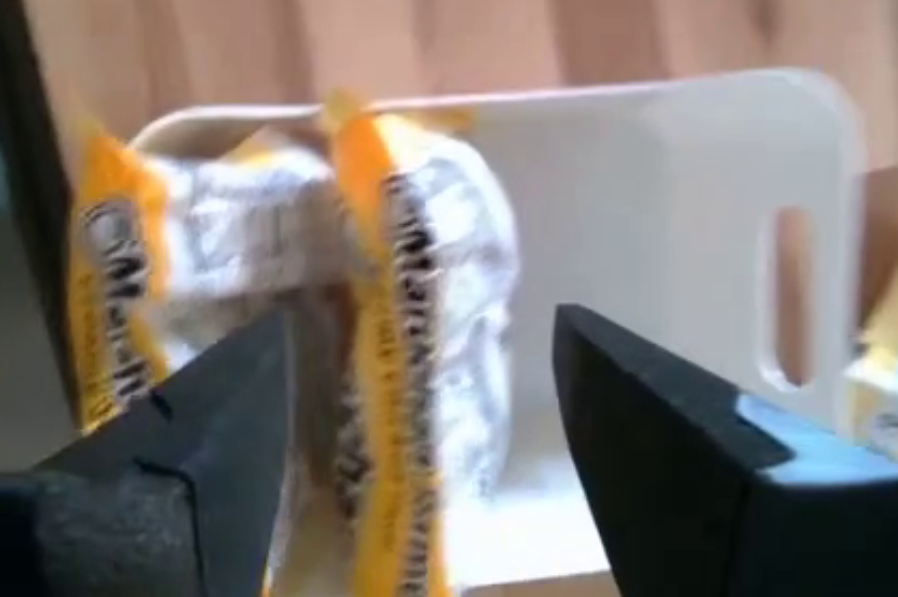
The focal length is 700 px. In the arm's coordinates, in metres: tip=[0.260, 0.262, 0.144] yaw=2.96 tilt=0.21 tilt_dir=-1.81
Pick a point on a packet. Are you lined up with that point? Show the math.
Packet: at (428, 213)
Going straight down, the gripper lands at: (414, 275)
Error right in the picture ≈ 0.003 m
Error up in the picture ≈ 0.014 m
Picture right, in the arm's axes = (cos(yaw), sin(yaw)) = (cos(2.96), sin(2.96)) = (-0.984, 0.181)
Picture up, in the arm's axes = (-sin(yaw), cos(yaw)) = (-0.181, -0.984)
Move = error right × picture right + error up × picture up = 0.003 × (-0.984, 0.181) + 0.014 × (-0.181, -0.984) = (-0.005, -0.013) m
Target = tip + move = (0.260, 0.262) + (-0.005, -0.013) = (0.255, 0.249) m
Distance to move = √((-0.005)² + (-0.013)²) = 0.014 m
Lined up (within 0.02 m)? 0.014 < 0.02, so yes
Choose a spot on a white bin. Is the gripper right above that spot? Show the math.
White bin: at (652, 170)
Going straight down, the gripper lands at: (414, 275)
Error right in the picture ≈ 0.099 m
Error up in the picture ≈ 0.014 m
Picture right, in the arm's axes = (cos(yaw), sin(yaw)) = (cos(2.96), sin(2.96)) = (-0.984, 0.181)
Picture up, in the arm's axes = (-sin(yaw), cos(yaw)) = (-0.181, -0.984)
Move = error right × picture right + error up × picture up = 0.099 × (-0.984, 0.181) + 0.014 × (-0.181, -0.984) = (-0.100, 0.004) m
Target = tip + move = (0.260, 0.262) + (-0.100, 0.004) = (0.160, 0.266) m
Distance to move = √((-0.100)² + 0.004²) = 0.100 m
Lined up (within 0.02 m)? 0.100 ≥ 0.02, so no
